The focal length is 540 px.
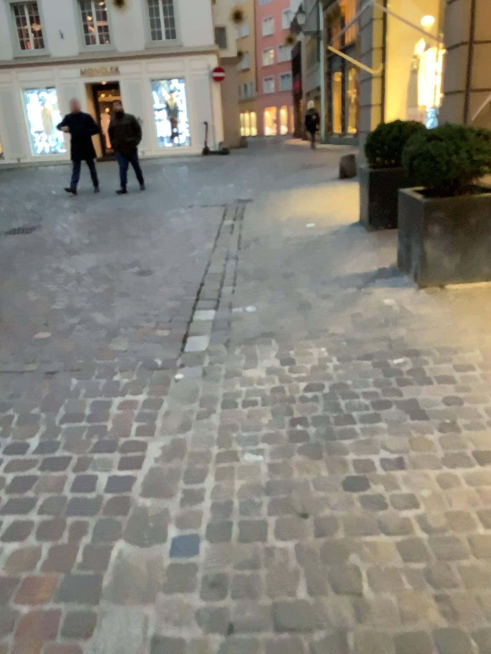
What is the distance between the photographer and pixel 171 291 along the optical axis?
4.09 metres

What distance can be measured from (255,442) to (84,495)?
67cm

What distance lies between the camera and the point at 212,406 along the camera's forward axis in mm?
2463

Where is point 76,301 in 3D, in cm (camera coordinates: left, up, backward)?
(124, 14, -397)

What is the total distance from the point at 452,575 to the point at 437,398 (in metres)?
0.97

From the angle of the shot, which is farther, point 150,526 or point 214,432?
point 214,432

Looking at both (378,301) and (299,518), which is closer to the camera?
(299,518)

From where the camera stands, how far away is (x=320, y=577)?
59.4 inches

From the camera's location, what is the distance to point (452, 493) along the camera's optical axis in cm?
178

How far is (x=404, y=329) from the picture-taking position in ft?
10.1

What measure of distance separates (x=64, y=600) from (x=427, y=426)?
4.72ft

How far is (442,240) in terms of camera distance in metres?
3.65

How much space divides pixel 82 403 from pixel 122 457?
20.3 inches

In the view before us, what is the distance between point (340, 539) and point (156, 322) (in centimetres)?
216

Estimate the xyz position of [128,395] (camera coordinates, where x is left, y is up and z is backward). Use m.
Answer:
(0.56, -0.37, -2.59)

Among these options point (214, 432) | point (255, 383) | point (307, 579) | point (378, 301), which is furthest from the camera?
point (378, 301)

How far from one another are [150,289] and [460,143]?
2.41 meters

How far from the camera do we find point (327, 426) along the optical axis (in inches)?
87.2

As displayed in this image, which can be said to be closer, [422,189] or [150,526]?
[150,526]

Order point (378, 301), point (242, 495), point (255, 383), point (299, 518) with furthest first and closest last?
point (378, 301) > point (255, 383) > point (242, 495) > point (299, 518)

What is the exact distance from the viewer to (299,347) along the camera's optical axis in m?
2.98

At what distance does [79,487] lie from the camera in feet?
6.36

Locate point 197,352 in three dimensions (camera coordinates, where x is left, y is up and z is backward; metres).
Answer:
(0.27, -0.19, -3.04)
